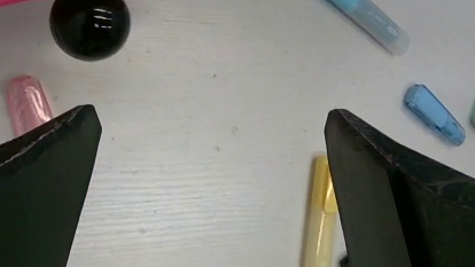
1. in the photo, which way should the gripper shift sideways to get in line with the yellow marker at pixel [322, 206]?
right
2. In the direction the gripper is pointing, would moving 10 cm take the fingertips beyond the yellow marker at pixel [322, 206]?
yes
